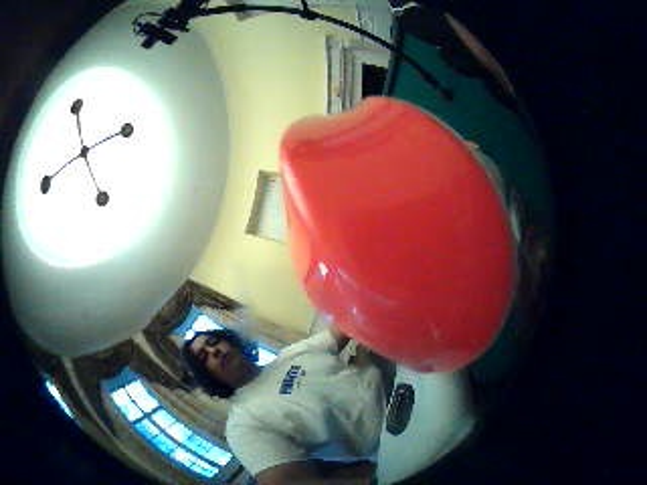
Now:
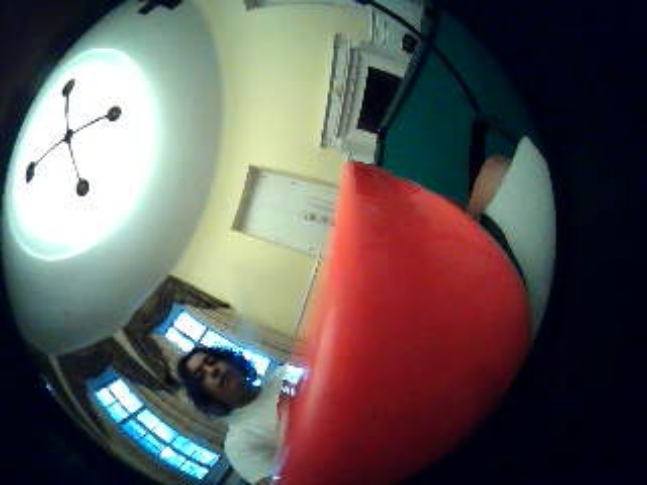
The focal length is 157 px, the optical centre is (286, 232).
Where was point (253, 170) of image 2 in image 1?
[263, 175]
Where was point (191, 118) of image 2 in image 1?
[199, 129]
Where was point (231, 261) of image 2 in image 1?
[246, 263]
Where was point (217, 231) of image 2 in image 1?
[232, 234]
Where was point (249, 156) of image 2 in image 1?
[258, 162]
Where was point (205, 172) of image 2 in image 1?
[217, 180]
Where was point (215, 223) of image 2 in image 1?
[230, 227]
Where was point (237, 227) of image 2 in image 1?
[251, 230]
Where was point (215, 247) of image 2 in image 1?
[230, 250]
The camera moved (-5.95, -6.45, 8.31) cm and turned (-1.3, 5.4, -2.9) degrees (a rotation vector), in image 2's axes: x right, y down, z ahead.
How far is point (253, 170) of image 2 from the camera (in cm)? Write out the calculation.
In image 1: (263, 175)
Lens distortion: small
Corrected for the turn = (263, 175) rotated by (1.3, -5.4, 2.9) degrees = (250, 168)
Shift in x = 250 - 253 = -3 px, too small to triangulate
Depth by eye ~ 327.6 cm
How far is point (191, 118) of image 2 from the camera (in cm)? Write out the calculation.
In image 1: (199, 129)
Lens distortion: too large to triangulate
Depth by eye ~ 230.1 cm
